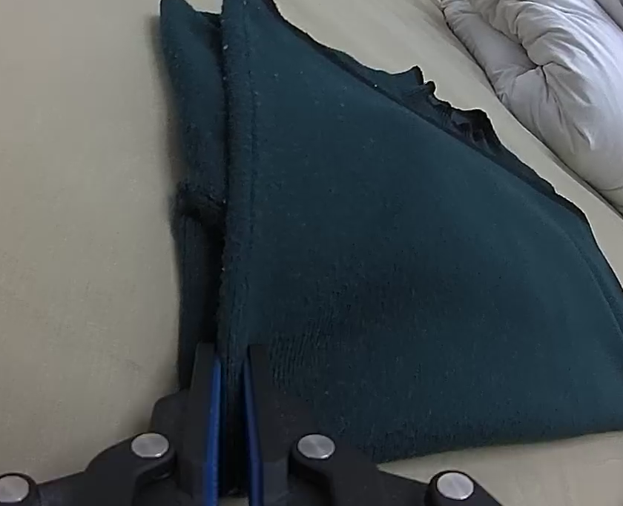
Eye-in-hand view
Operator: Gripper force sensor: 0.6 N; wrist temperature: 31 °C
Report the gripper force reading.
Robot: 0.6 N
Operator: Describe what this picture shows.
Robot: A black gripper with blue inner pads is at the edge of a folded dark teal cloth lying on a beige surface, with a bunched-up pale fabric in the upper right corner.
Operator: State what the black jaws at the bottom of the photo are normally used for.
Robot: They are used for gripping and holding objects.
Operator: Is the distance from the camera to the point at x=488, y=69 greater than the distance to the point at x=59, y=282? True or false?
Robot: true
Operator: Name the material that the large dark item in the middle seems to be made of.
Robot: Soft fabric, possibly fleece
